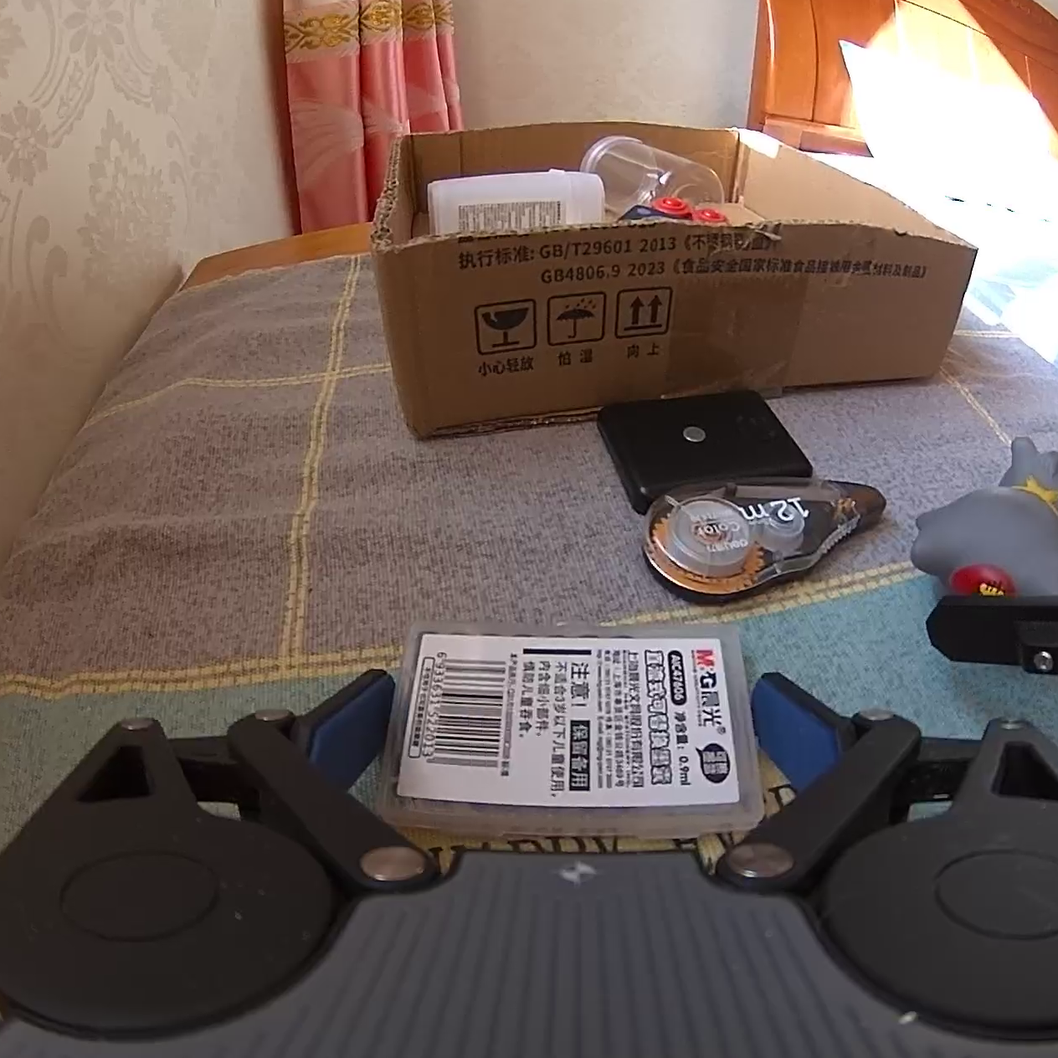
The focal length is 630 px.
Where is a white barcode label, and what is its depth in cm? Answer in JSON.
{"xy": [576, 723], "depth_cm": 13.8}
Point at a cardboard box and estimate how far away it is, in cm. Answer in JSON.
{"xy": [521, 326], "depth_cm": 20.0}
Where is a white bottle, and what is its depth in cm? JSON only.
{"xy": [548, 198], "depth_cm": 26.8}
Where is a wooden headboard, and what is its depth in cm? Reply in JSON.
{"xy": [814, 107], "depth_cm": 107.0}
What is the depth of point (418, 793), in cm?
12.6
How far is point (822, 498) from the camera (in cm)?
19.2
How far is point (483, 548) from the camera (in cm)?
19.1
